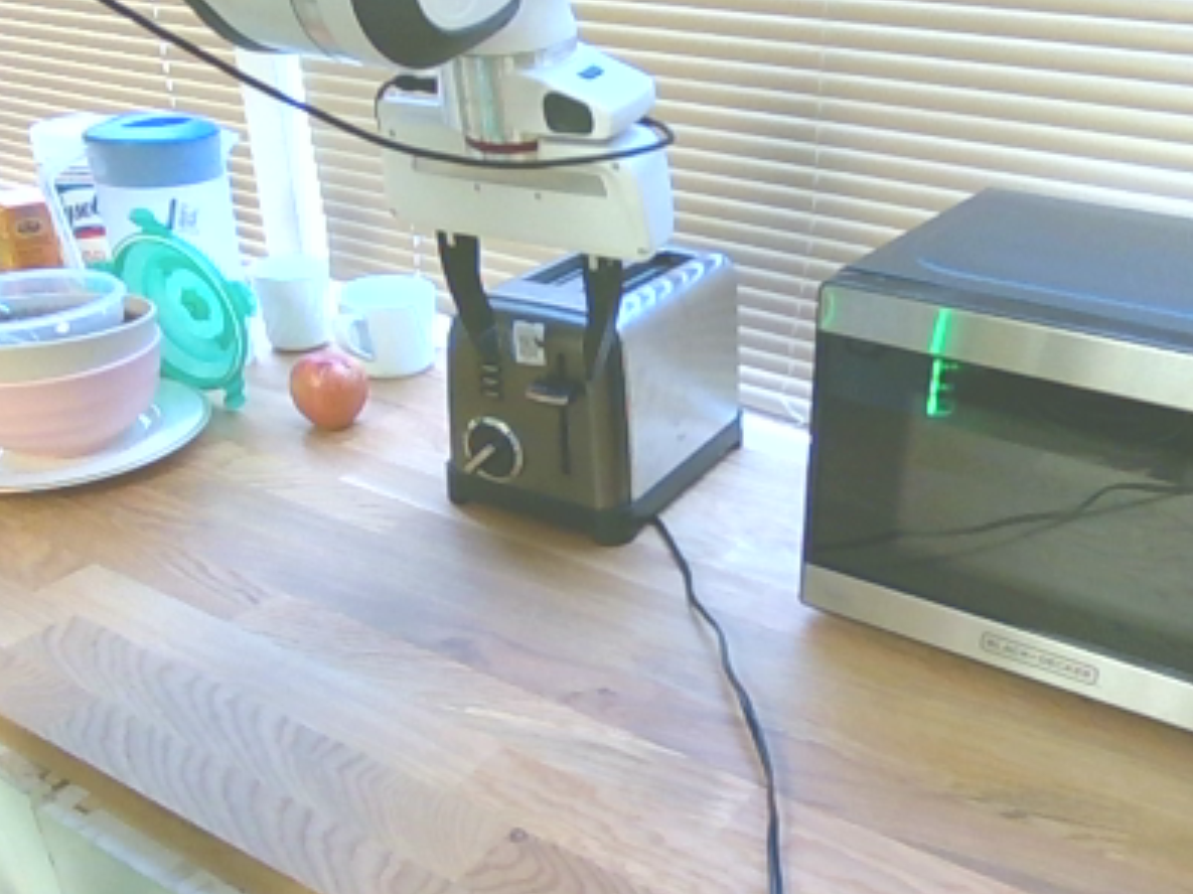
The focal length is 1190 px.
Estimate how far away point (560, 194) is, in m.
0.730
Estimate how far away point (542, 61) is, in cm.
67.6
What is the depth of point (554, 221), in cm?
74.3
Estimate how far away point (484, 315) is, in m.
0.820
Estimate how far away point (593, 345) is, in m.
0.795
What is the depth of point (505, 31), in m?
0.661
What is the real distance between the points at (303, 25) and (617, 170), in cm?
18.5
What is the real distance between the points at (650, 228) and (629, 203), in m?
0.019
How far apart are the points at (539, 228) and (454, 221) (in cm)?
6.5
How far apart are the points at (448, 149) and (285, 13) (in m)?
0.154
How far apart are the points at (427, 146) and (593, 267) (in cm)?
12.9
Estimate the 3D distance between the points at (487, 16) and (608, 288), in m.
0.192
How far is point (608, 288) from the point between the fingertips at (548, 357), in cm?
9.0
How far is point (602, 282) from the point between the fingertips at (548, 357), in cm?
9.0
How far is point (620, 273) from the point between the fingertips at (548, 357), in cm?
9.2
